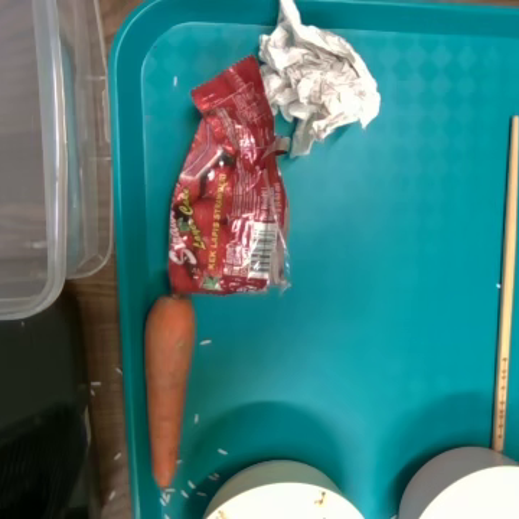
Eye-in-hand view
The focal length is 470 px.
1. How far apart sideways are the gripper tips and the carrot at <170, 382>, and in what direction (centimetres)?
8.5 cm left.
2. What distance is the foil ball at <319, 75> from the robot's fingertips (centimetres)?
About 20.3 cm from the foil ball at <319, 75>.
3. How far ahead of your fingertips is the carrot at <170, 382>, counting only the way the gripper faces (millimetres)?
Roughly 155 mm.
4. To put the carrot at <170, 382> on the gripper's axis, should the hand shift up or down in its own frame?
You'd move down.
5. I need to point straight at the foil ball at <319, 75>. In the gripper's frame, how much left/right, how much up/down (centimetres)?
You'd move 0.6 cm right and 5.1 cm up.
